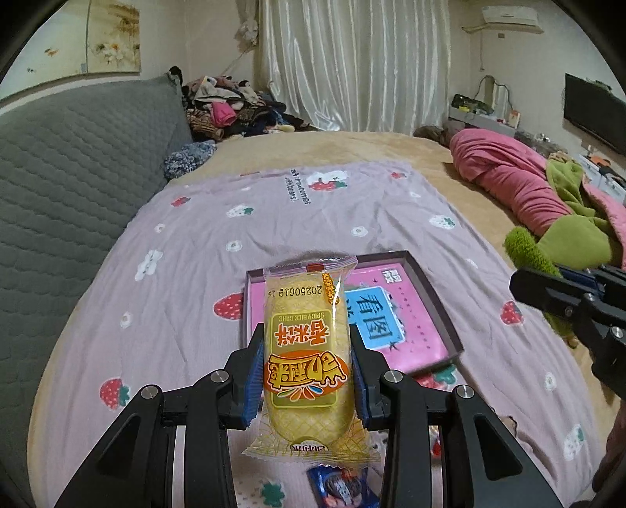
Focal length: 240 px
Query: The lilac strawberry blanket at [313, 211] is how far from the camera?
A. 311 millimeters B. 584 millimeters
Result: B
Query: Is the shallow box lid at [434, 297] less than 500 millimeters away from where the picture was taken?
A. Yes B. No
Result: A
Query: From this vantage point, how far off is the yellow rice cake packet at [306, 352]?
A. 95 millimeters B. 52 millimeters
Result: A
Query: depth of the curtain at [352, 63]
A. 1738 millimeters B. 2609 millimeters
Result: A
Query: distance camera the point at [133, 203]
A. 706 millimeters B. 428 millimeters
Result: A
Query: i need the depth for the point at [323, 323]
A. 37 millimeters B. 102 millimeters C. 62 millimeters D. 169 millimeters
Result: B
